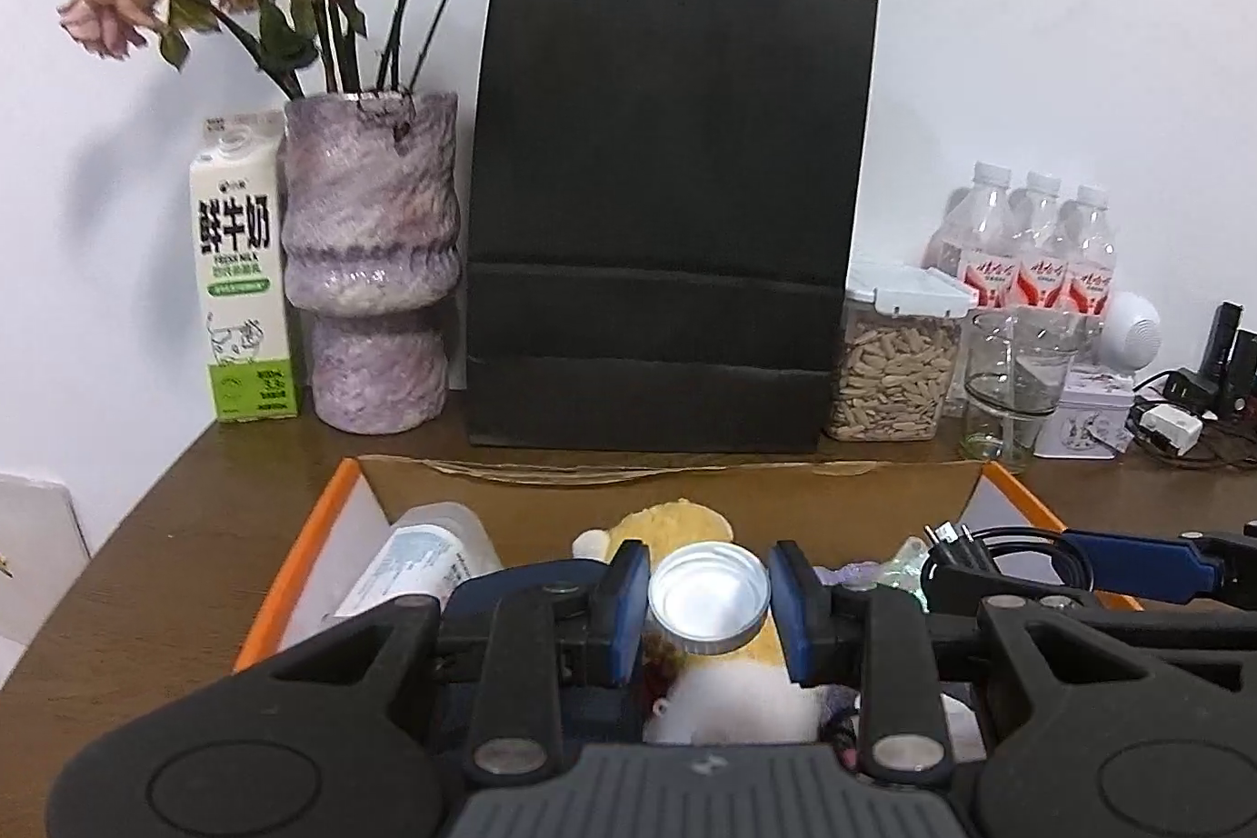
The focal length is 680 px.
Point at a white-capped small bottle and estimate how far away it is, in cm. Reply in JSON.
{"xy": [1042, 251], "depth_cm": 55.6}
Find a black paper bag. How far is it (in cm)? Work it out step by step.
Pixel: (669, 136)
Opposite edges: (469, 201), (851, 231)
Apparent size = sqrt((851 - 469)**2 + (231 - 201)**2) = 383 px
Physical size ~ 24.9 cm
Depth = focal length * physical size / apparent size = 680 * 24.9 / 383 = 44.2 cm
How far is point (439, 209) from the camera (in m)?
0.42
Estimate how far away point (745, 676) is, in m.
0.21
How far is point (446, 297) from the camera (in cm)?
44.5
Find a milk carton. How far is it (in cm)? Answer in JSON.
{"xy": [234, 169], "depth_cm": 37.3}
